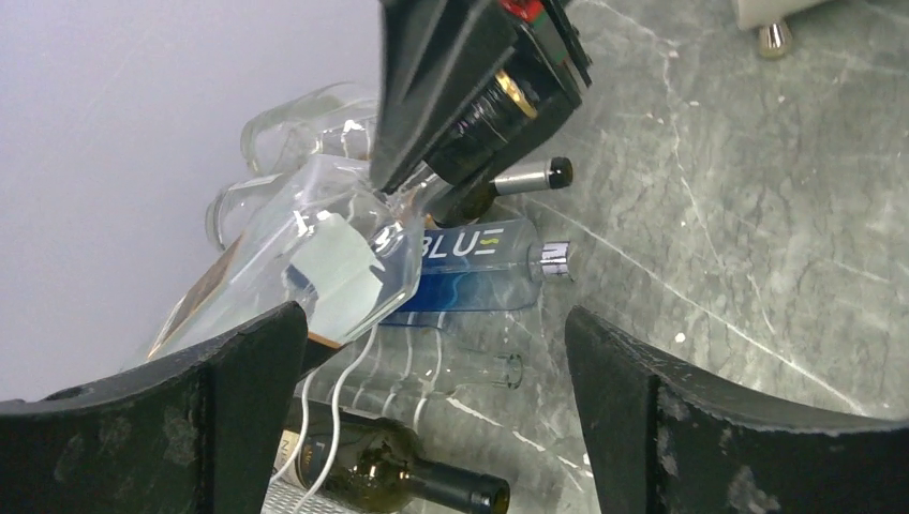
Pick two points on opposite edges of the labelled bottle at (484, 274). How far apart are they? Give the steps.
Real size: about 7.5 cm
Edges: (483, 223), (485, 309)
Size in the image = sqrt((485 - 483)^2 + (309 - 223)^2) = 86 px
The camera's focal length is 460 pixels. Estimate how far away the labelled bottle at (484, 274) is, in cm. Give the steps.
Depth = focal length * real size / size in the image = 460 * 7.5 / 86 = 40.1 cm
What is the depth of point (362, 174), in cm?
20.6
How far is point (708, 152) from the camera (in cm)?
39.6
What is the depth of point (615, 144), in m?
0.45
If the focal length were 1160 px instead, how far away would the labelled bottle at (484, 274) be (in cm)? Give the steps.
Depth = focal length * real size / size in the image = 1160 * 7.5 / 86 = 101.2 cm
